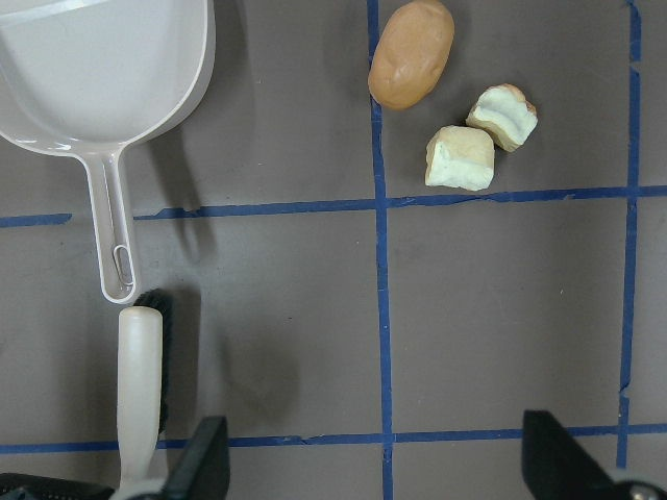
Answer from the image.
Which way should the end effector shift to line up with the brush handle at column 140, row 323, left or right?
left
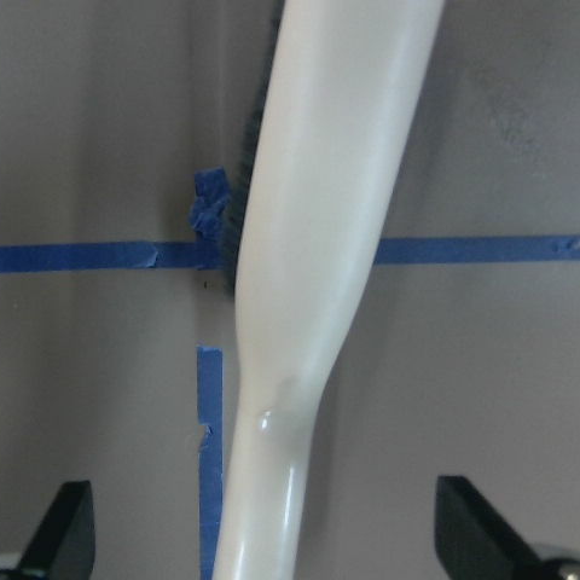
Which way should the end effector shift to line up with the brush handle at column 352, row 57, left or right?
right
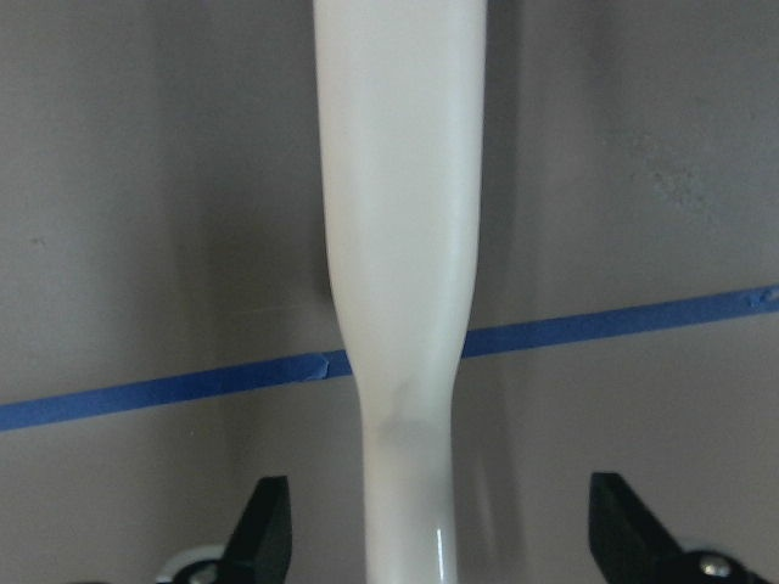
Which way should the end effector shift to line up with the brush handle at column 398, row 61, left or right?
left
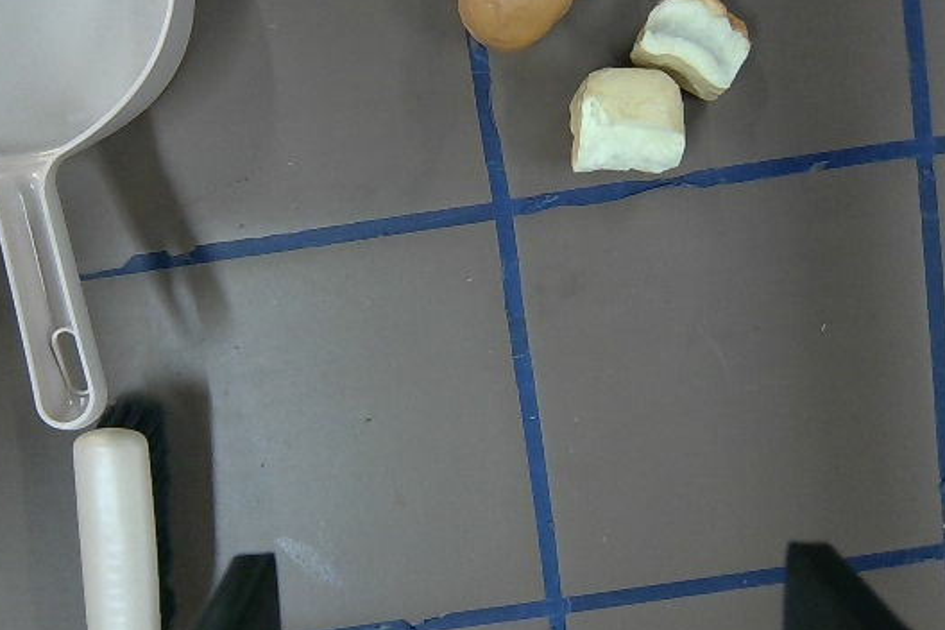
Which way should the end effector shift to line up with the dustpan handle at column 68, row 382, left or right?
left
